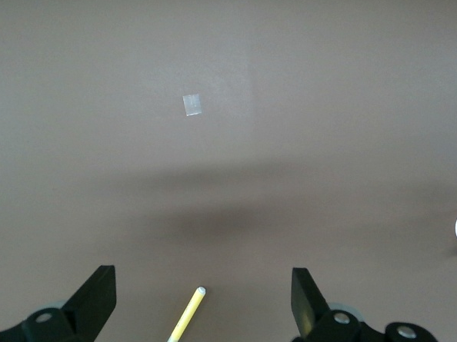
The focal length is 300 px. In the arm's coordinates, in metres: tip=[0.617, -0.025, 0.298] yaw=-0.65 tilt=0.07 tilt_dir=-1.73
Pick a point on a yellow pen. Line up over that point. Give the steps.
Yellow pen: pixel (185, 315)
Spot straight below the gripper: (210, 171)
Offset right in the picture ≈ -0.045 m
Offset up in the picture ≈ -0.235 m
Picture right, in the arm's axes = (cos(yaw), sin(yaw)) = (cos(-0.65), sin(-0.65)) = (0.796, -0.605)
Picture up, in the arm's axes = (-sin(yaw), cos(yaw)) = (0.605, 0.796)
Move = offset right × picture right + offset up × picture up = -0.045 × (0.796, -0.605) + (-0.235) × (0.605, 0.796) = (-0.178, -0.160) m
New position = tip + move = (0.617, -0.025) + (-0.178, -0.160) = (0.439, -0.185) m
Distance to move = √((-0.178)² + (-0.160)²) = 0.239 m
Lined up already (within 0.02 m)? 0.239 ≥ 0.02, so no
